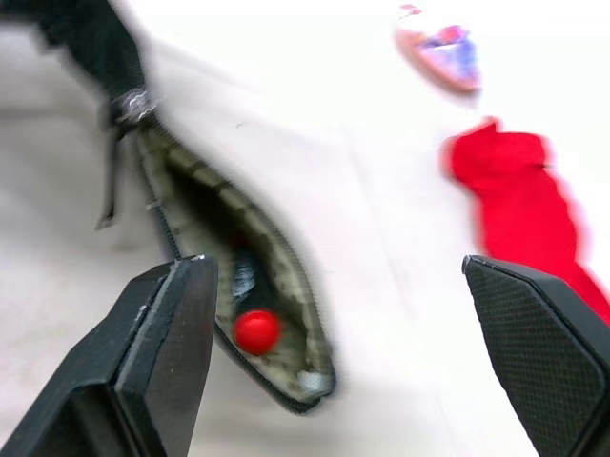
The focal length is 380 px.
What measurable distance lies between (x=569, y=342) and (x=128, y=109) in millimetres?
192

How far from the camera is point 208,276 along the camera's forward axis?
0.303 feet

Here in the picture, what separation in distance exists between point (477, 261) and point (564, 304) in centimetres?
2.8

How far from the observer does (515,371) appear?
80 millimetres

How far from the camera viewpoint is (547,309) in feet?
0.23

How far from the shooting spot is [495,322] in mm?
88

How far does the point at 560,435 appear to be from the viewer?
65 mm

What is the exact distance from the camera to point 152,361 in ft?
0.20

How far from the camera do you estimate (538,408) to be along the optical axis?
7.2cm

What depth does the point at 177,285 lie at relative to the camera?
2.89 inches

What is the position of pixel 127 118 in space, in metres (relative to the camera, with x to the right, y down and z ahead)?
(-0.085, -0.054, 0.183)

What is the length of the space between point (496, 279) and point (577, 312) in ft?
0.07

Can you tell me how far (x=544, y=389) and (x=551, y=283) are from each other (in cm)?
2.1

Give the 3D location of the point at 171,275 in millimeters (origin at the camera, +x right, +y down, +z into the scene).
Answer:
(-27, 10, 77)

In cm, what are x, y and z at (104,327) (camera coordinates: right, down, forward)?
(-3.4, 1.7, 6.4)

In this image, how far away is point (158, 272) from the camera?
0.08 meters
